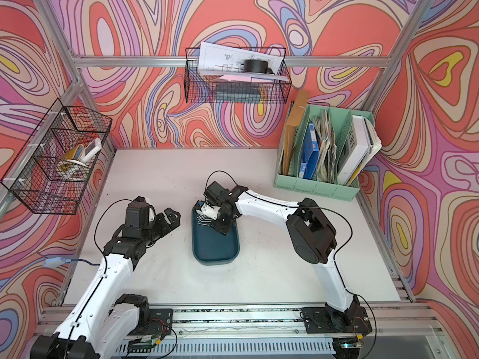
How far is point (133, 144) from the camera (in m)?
1.247
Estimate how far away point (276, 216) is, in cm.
59.1
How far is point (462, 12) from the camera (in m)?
0.662
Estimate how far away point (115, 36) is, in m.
0.862
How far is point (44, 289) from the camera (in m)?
0.783
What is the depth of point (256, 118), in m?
1.145
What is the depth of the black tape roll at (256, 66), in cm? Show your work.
Actual size ≈ 9.6 cm
Endpoints: (242, 64), (270, 67)
Apparent size = √((270 - 242)² + (67 - 64)²) = 28 px
Focal length ≈ 240 px
Depth = focal length × actual size / apparent size = 240 × 9.6 / 28 = 82.3 cm
